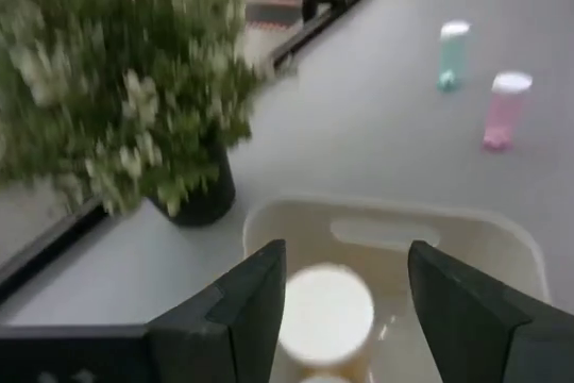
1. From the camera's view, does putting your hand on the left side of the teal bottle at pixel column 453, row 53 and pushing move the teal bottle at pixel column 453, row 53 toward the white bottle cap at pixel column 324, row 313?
no
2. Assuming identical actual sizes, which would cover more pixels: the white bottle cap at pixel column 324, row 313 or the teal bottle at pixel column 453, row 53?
the white bottle cap
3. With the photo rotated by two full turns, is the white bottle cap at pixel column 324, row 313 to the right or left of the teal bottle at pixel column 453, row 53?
left
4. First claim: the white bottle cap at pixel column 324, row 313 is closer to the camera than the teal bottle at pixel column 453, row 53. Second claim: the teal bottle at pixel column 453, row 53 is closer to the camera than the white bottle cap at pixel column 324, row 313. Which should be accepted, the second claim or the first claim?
the first claim
